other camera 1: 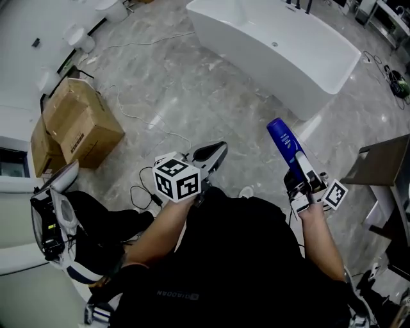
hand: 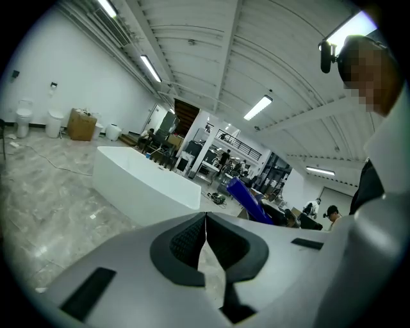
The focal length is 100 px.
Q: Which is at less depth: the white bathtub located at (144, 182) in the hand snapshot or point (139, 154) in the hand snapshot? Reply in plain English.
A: The white bathtub located at (144, 182) in the hand snapshot is closest.
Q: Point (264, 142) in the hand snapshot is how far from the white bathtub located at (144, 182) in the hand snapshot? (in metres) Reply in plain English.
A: Best guess: 4.28 meters.
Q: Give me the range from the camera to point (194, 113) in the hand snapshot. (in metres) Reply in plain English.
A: Point (194, 113) in the hand snapshot sits about 4.22 meters away.
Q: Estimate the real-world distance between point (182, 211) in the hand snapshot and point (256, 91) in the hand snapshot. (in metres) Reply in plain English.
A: 2.59 meters or so.
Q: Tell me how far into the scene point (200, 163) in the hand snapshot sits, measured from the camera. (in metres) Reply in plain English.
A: About 3.66 meters.
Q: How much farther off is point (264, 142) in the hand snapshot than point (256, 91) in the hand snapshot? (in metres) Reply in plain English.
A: 1.94 meters, approximately.
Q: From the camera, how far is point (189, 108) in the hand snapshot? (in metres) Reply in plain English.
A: Somewhere near 4.05 meters.
